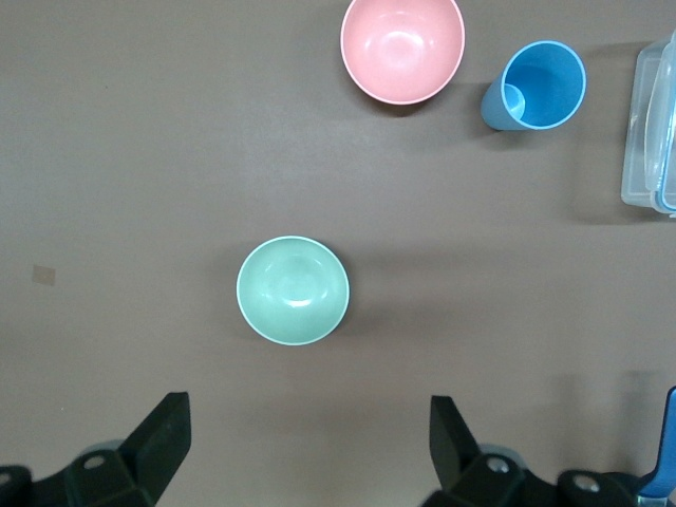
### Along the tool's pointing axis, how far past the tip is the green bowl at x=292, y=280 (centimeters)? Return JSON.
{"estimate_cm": 37.6}

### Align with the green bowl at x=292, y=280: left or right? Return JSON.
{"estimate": "left"}

